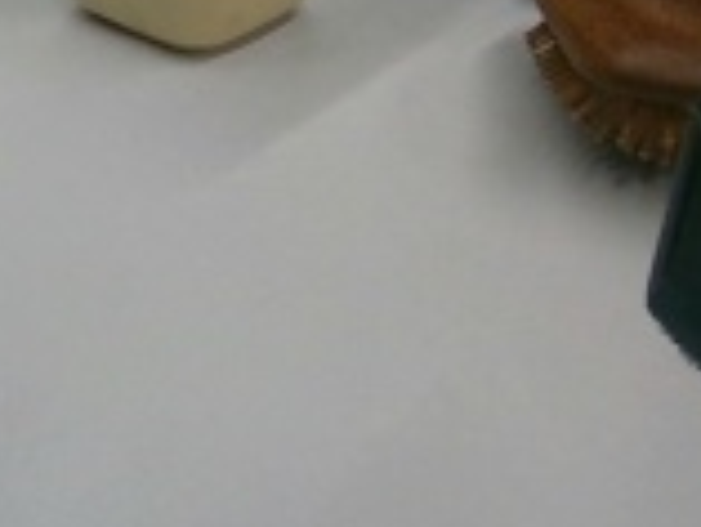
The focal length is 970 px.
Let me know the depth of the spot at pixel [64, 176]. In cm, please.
29.3 centimeters

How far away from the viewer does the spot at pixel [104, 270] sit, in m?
0.262 meters

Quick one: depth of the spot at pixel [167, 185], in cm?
29.8 centimeters

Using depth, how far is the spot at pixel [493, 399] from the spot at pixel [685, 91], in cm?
12.6 centimeters

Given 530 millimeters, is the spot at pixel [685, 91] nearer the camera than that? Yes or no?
yes

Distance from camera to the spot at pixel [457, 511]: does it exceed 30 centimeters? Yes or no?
no

